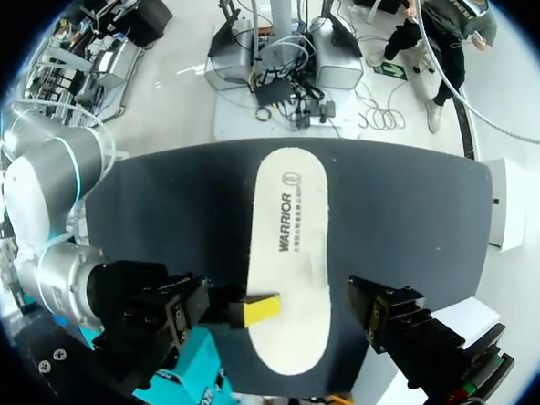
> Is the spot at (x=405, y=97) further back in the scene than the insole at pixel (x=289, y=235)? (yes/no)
yes
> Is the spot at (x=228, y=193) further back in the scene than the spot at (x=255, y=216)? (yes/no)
yes
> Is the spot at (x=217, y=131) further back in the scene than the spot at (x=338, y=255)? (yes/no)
yes
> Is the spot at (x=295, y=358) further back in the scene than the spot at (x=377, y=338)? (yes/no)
yes
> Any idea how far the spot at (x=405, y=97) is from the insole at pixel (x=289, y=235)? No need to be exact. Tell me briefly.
142 centimetres or so.
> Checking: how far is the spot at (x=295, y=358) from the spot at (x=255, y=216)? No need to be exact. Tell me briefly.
It's about 16 centimetres.
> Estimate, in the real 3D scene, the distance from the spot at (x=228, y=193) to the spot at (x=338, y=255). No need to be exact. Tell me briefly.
Roughly 22 centimetres.
